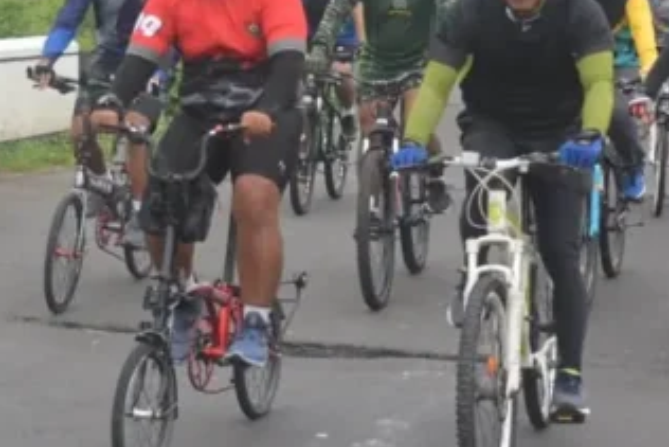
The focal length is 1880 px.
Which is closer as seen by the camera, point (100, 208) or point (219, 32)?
point (219, 32)

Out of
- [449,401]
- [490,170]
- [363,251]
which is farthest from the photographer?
[363,251]

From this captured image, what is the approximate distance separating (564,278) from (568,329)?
0.19 meters

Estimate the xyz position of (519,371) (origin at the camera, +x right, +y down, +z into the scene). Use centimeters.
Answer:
(62, 49, 631)

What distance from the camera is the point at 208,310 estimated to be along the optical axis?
259 inches

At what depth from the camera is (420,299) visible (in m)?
9.83

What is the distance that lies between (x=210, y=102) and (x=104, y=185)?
2720mm

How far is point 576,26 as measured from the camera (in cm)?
648

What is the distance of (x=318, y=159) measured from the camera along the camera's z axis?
13.7 metres

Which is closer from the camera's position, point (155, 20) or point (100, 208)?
point (155, 20)

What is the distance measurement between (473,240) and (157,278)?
1.07m

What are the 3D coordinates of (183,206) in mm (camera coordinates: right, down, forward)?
(-527, -59, 6541)

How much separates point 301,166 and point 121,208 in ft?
11.4

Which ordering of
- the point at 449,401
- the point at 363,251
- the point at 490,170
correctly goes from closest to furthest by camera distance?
the point at 490,170 < the point at 449,401 < the point at 363,251

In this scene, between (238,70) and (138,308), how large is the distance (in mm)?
2666

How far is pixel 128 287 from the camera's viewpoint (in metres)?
10.1

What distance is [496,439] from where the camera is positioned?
5.98m

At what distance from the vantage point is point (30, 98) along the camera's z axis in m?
17.1

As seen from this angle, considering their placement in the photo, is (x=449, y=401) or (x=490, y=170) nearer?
(x=490, y=170)

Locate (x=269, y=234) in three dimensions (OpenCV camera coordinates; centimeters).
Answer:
(-23, 4, 671)

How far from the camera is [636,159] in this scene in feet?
34.4

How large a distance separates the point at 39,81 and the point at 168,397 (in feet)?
13.2

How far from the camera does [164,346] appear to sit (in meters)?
6.20
